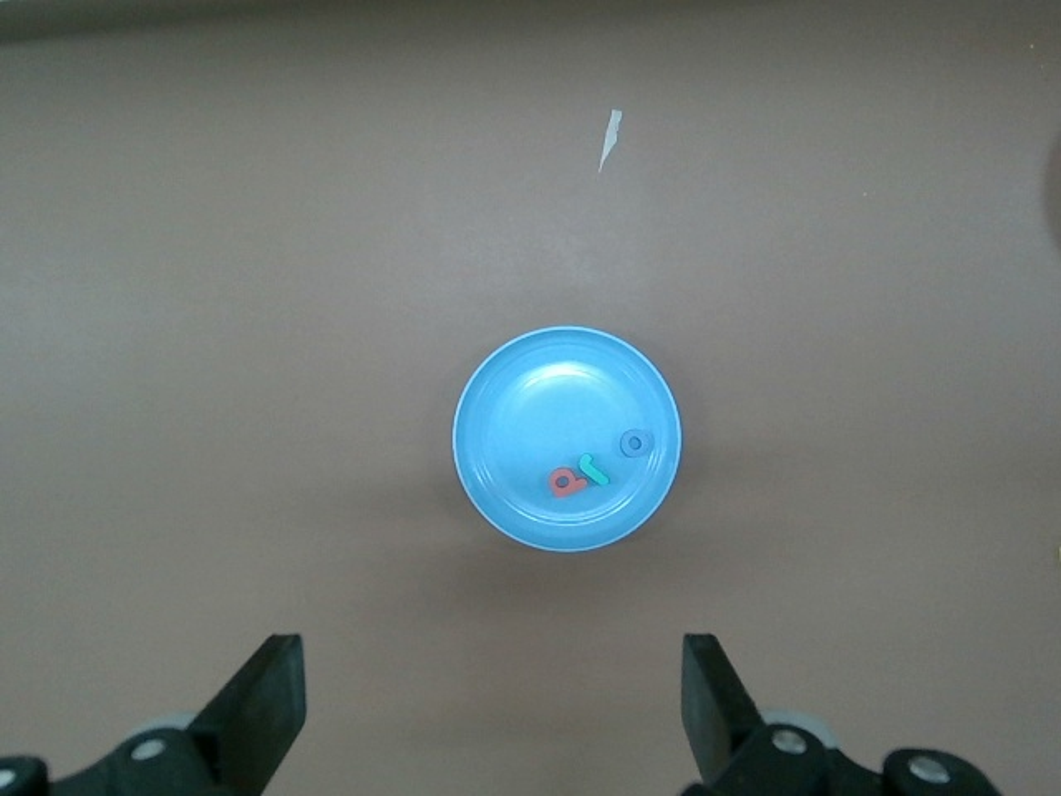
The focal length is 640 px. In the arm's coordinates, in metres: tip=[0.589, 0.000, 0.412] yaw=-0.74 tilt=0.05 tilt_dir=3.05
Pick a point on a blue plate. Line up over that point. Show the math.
Blue plate: at (566, 423)
Spot straight below the gripper: (543, 419)
Offset right in the image ~ 0.020 m
Offset up in the image ~ -0.004 m
Image right, in the arm's axes = (cos(yaw), sin(yaw)) = (cos(-0.74), sin(-0.74)) = (0.738, -0.674)
Image up, in the arm's axes = (-sin(yaw), cos(yaw)) = (0.674, 0.738)
Move = offset right * image right + offset up * image up = 0.020 * (0.738, -0.674) + (-0.004) * (0.674, 0.738) = (0.012, -0.016) m
Goal = tip + move = (0.589, 0.000) + (0.012, -0.016) = (0.601, -0.016) m
Length of the move = sqrt(0.012**2 + (-0.016)**2) = 0.02000 m
Lined up before moving (within 0.02 m)? 0.02000 >= 0.02, so no
